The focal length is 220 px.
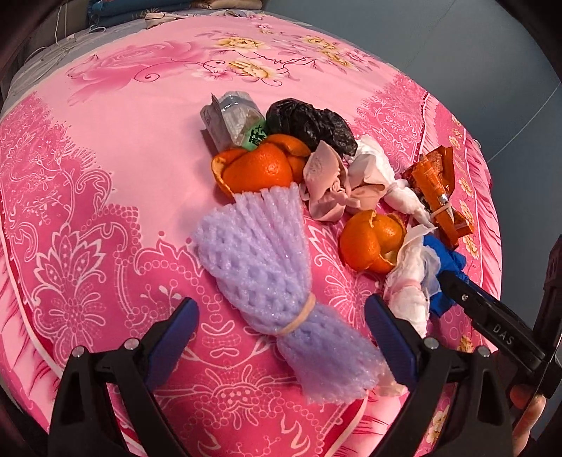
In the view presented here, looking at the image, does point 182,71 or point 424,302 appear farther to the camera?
point 182,71

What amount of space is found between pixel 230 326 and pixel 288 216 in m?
0.070

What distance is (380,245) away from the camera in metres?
0.141

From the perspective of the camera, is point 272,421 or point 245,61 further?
point 245,61

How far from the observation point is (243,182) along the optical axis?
135 millimetres

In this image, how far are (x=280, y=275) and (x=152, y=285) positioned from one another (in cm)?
7.7

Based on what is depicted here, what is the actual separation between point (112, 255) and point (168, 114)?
15.5 cm

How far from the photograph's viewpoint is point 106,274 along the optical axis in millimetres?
100

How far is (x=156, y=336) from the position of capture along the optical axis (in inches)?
2.85

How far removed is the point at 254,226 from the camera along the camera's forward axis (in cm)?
10.8

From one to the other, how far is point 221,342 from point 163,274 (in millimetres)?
52

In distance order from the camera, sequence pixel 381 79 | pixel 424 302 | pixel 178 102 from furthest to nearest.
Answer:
pixel 381 79
pixel 178 102
pixel 424 302

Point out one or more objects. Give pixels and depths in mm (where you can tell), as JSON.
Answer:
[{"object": "wrapper", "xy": [232, 120], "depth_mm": 132}, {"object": "crumpled bag", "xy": [309, 123], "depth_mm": 148}, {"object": "bedspread", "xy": [123, 148], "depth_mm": 141}, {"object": "orange peel", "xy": [260, 165], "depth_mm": 132}, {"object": "bed", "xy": [105, 148], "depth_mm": 135}, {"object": "foam net", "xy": [267, 267]}]

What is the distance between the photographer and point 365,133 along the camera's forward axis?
10.33 inches

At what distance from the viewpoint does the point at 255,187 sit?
0.137m

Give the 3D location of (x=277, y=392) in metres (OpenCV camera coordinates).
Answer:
(-0.002, 0.089, 0.103)

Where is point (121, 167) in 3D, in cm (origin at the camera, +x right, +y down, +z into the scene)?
(-12.9, -5.8, 13.3)

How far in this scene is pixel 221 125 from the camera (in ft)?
0.442
